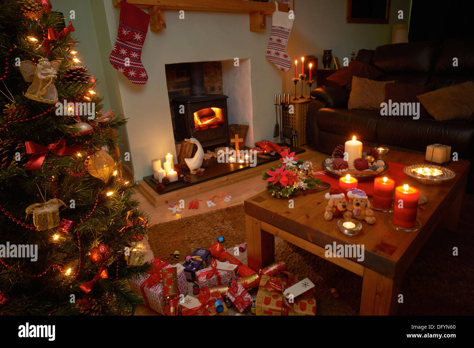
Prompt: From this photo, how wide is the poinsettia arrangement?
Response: Best guess: 0.22 m.

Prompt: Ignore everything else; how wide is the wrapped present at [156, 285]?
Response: The wrapped present at [156, 285]: about 0.22 m.

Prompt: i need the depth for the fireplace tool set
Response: Depth: 3.69 m.

